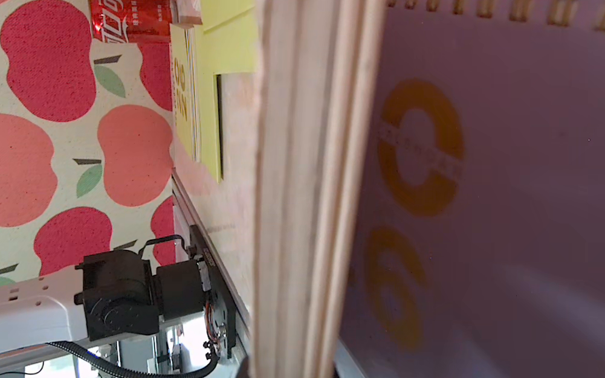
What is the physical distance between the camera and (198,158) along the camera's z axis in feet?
1.622

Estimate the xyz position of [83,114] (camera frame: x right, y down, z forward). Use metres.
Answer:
(-0.391, -0.126, 0.694)

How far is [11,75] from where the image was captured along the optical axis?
624 millimetres

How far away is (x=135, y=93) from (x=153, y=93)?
0.107 feet

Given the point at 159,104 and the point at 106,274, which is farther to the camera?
the point at 159,104

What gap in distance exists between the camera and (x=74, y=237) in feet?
2.495

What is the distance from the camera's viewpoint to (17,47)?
615mm

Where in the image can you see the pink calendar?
[301, 174]

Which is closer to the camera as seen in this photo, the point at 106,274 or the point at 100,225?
the point at 106,274

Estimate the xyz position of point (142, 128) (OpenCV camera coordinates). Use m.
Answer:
(-0.305, -0.110, 0.750)

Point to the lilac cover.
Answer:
(546, 186)

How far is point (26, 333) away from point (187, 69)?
30.5 centimetres

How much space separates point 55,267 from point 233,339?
0.499 m

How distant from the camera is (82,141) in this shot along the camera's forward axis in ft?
2.324

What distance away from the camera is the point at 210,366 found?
50.2 cm

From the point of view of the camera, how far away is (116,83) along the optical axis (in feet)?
2.303

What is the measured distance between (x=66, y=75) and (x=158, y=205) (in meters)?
0.286

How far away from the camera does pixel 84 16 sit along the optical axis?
643mm

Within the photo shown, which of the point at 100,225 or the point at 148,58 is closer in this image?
the point at 148,58
